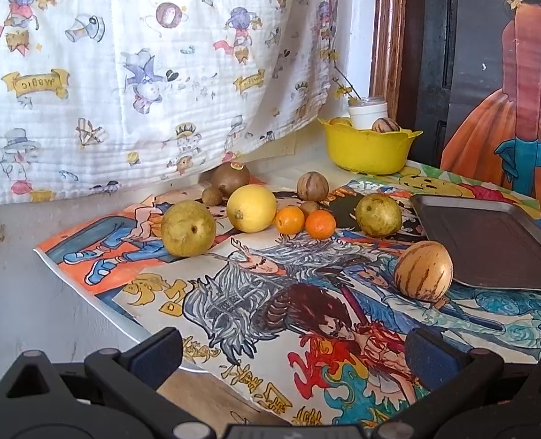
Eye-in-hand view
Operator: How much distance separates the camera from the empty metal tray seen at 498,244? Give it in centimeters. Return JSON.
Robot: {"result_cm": 38.5}
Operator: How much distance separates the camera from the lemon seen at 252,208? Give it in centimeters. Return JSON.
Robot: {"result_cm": 36.8}
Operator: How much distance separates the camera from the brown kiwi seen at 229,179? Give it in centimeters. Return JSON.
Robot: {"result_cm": 49.1}
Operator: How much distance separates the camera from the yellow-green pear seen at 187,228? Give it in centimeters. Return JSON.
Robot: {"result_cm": 30.0}
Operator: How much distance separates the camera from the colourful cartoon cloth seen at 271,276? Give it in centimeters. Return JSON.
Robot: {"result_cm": 29.9}
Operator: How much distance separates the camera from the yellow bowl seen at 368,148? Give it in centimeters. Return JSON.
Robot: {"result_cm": 63.7}
